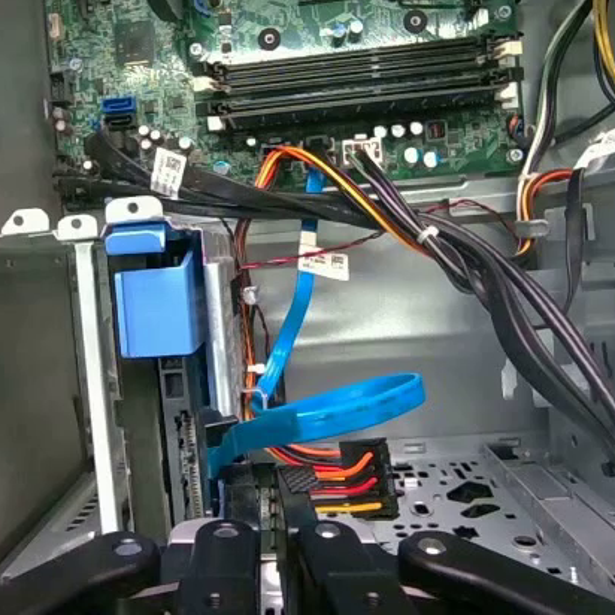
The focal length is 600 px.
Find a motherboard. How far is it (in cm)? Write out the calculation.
Location: (223, 29)
Opposite edges: (48, 40), (515, 40)
Size in the image = 515 - 48 = 467 px
Actual size ≈ 23.9 cm
Depth = focal length · actual size / size in the image = 600 · 23.9 / 467 = 30.7 cm
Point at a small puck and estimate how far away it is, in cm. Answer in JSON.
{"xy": [269, 39], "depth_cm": 30.9}
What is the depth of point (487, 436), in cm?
31.9
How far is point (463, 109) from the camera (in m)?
0.300
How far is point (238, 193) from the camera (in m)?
0.247
